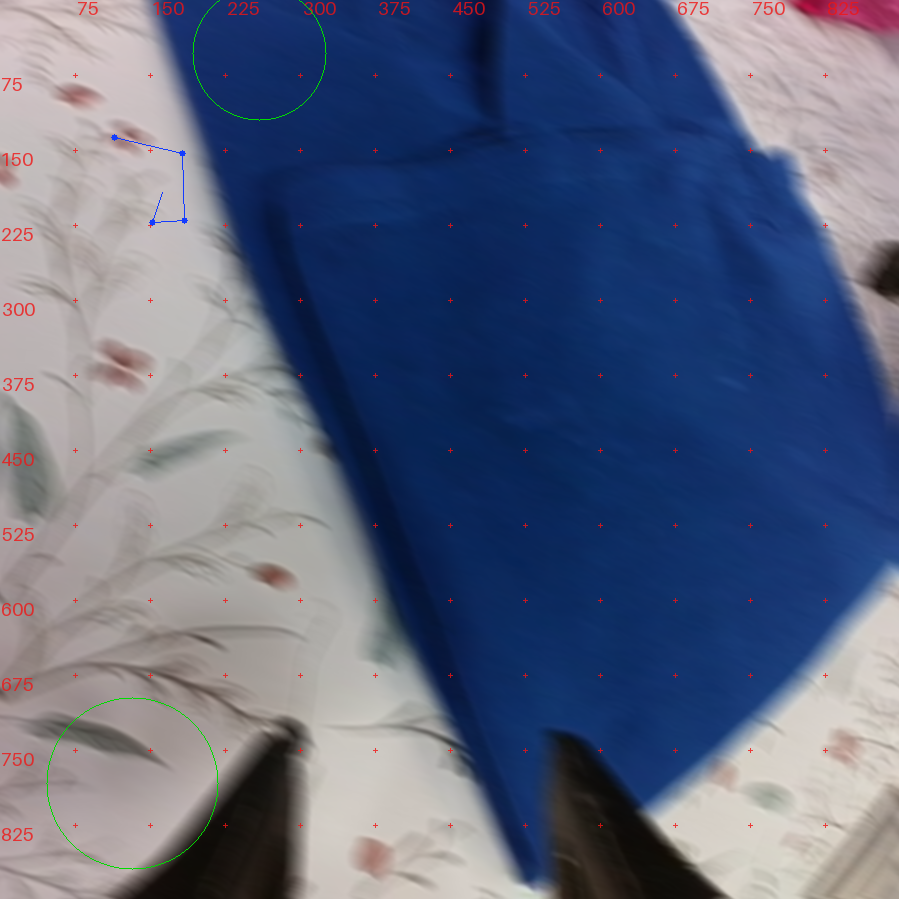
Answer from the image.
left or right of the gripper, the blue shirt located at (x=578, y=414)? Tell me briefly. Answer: Right, I think.
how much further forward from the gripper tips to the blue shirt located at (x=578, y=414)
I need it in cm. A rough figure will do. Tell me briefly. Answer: Still 11 centimetres.
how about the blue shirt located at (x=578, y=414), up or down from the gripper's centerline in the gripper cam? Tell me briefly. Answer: Up, toward the blue shirt located at (x=578, y=414).
